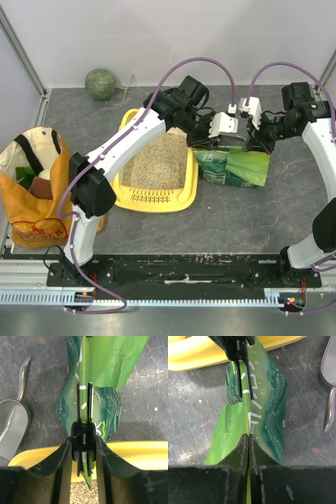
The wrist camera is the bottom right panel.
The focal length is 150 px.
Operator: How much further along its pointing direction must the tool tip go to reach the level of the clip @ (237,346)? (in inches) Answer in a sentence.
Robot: I'd say 2.4 inches.
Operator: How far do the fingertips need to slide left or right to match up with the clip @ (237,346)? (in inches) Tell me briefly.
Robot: From here, 0.4 inches left.
